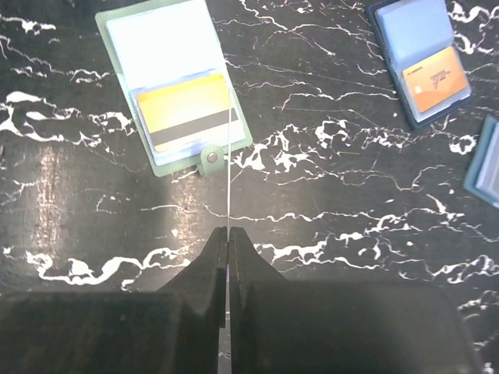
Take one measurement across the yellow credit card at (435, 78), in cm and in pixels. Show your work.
True span ≈ 5.4 cm
Endpoints: (425, 59), (446, 98)
Span in the image = √((446 - 425)² + (98 - 59)²) = 44 px
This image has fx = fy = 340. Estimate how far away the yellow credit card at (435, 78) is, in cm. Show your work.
Depth = focal length · true span / span in the image = 340 · 5.4 / 44 = 41.7 cm
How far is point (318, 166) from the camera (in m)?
0.370
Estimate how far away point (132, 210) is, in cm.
31.6
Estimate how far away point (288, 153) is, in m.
0.361
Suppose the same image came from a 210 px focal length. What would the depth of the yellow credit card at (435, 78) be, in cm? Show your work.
Depth = focal length · true span / span in the image = 210 · 5.4 / 44 = 25.8 cm
